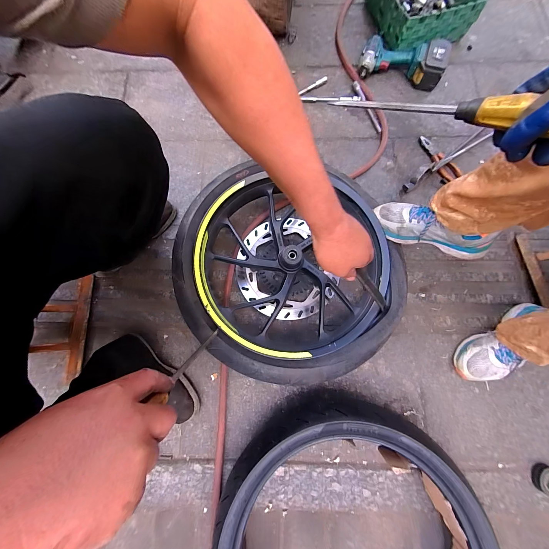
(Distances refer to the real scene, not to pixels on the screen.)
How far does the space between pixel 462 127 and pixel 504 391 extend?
0.803 metres

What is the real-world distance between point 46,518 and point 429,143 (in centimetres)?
102.2

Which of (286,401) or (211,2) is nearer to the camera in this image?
(211,2)

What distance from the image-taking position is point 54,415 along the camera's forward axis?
0.523 ft

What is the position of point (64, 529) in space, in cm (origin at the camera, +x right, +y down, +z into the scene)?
(-11.8, 14.3, 13.0)

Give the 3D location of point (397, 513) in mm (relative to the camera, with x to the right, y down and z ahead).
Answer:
(287, 557, 540)

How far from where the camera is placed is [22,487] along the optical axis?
0.128m

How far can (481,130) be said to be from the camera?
0.746 meters

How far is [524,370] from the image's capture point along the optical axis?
23.70 inches

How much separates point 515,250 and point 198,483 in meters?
1.051

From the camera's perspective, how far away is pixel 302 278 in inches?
25.42

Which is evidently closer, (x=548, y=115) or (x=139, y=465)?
(x=139, y=465)

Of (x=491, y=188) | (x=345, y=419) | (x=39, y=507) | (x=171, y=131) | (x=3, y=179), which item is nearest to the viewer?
(x=39, y=507)

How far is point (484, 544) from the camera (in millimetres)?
418

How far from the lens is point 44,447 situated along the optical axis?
0.143 m

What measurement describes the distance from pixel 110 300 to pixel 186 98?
731 millimetres

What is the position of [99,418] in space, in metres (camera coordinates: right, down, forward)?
(-0.124, 0.102, 0.164)

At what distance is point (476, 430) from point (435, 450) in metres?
0.210

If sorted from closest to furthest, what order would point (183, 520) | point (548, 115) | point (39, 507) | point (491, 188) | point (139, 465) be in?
point (39, 507)
point (139, 465)
point (548, 115)
point (491, 188)
point (183, 520)

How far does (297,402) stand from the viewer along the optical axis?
584 millimetres

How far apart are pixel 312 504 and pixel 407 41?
141.7cm

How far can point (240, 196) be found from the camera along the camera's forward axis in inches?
23.44

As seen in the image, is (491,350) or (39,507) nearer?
(39,507)
